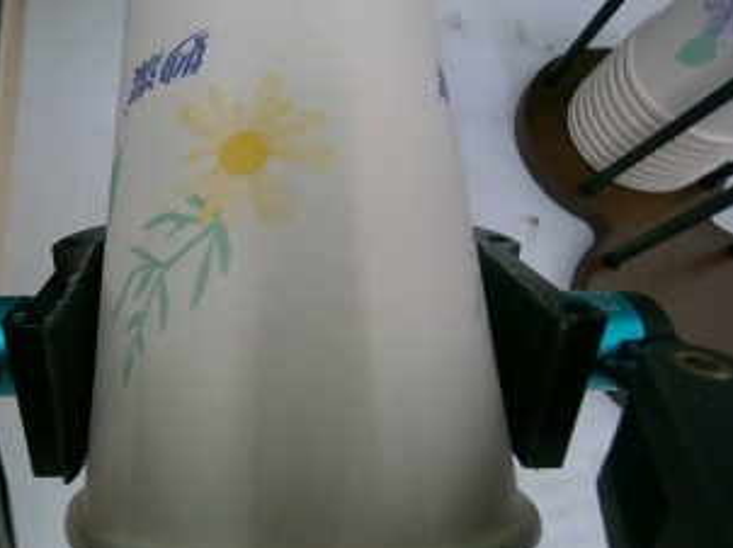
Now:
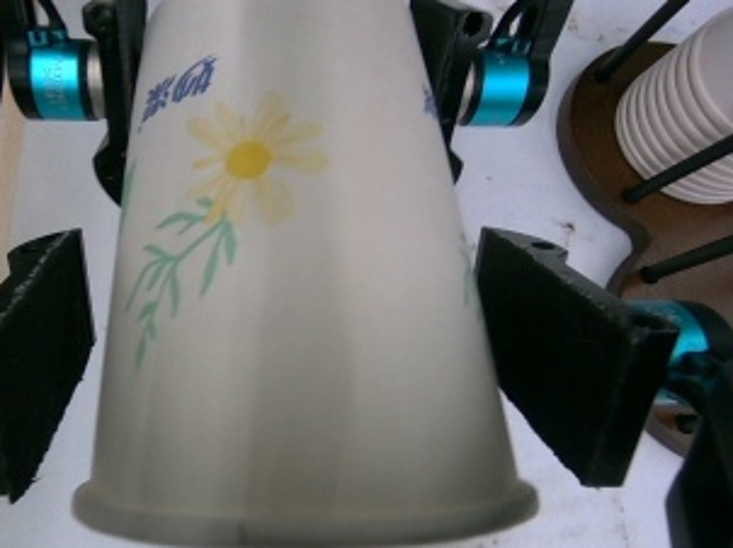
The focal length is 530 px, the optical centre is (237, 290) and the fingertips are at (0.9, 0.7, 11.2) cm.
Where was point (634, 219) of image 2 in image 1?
[593, 210]
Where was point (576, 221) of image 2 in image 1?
[540, 216]
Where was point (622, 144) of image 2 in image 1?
[575, 141]
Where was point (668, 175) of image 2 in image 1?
[618, 167]
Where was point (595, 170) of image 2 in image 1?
[553, 167]
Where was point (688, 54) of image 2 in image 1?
[623, 55]
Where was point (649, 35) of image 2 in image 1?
[588, 40]
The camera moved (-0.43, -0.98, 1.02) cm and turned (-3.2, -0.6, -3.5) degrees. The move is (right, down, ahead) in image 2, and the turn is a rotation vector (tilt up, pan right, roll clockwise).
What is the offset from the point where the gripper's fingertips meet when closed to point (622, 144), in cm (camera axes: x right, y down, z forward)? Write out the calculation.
In image 1: (575, 141)
Lens distortion: small
Without the rotation = (575, 141) rotated by (3.2, 0.6, 3.5) degrees = (598, 129)
Parallax in x = 598 - 622 = -24 px
Pixels from centre = 598 - 237 = 361 px
Depth = (focal length × move right - pixels from centre × move ahead) / parallax = (530 × (-0.43) - 361 × 1.02) / (-24) = (-227.9 - 368.22) / (-24) = -596.12 / (-24) = 24.8 cm
Right of the camera ≈ 18.3 cm
Down from the camera ≈ -6.9 cm
Offset = (right, down, depth) - fingertips = (18.3, -6.9, 24.8) - (0.9, 0.7, 11.2) = (17.4, -7.6, 13.6) cm
Between the fingers? no
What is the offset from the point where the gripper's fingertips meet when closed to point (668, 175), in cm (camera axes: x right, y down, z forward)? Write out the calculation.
In image 1: (618, 167)
Lens distortion: small
Without the rotation = (618, 167) rotated by (3.2, 0.6, 3.5) degrees = (640, 159)
Parallax in x = 640 - 668 = -28 px
Pixels from centre = 640 - 237 = 403 px
Depth = (focal length × move right - pixels from centre × move ahead) / parallax = (530 × (-0.43) - 403 × 1.02) / (-28) = (-227.9 - 411.06) / (-28) = -638.96 / (-28) = 22.8 cm
Right of the camera ≈ 18.8 cm
Down from the camera ≈ -5.0 cm
Offset = (right, down, depth) - fingertips = (18.8, -5.0, 22.8) - (0.9, 0.7, 11.2) = (17.9, -5.7, 11.6) cm
Between the fingers? no
